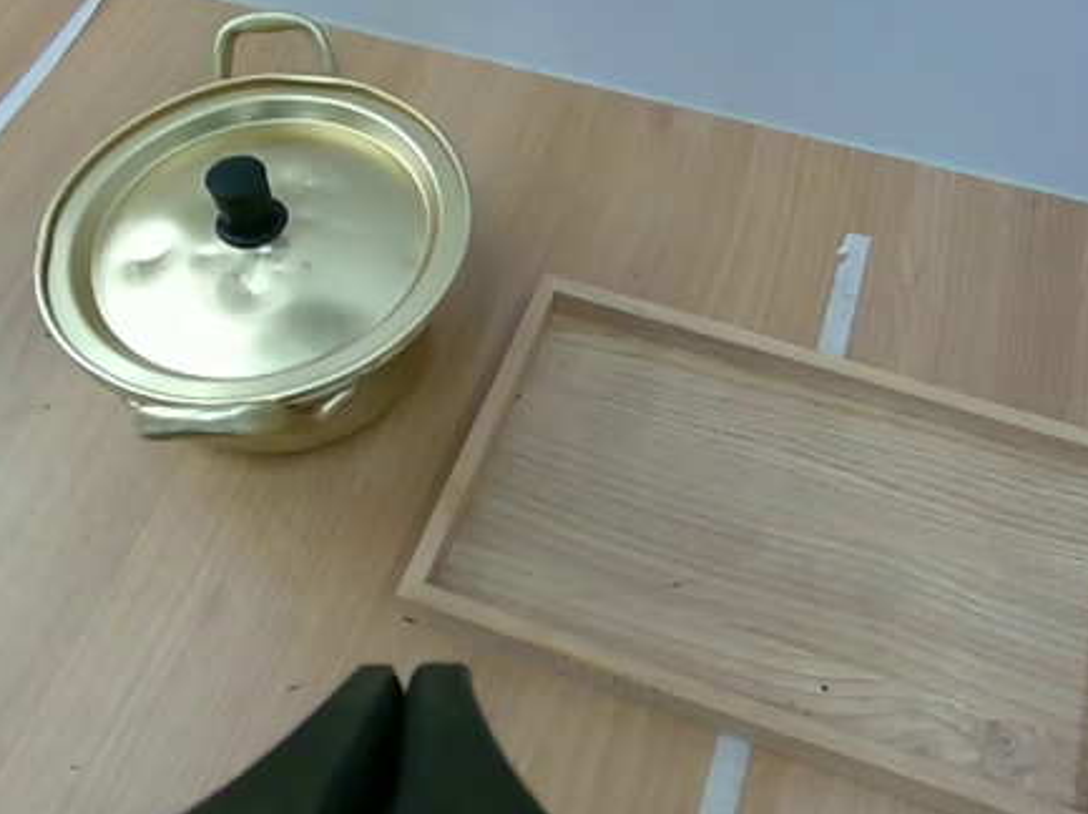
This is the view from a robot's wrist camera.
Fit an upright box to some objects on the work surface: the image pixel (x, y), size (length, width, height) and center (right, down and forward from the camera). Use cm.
1. gold metal pot: [252, 262], [16.4, 16.4, 10.0], [-11.4, -5.8, 40.1] cm

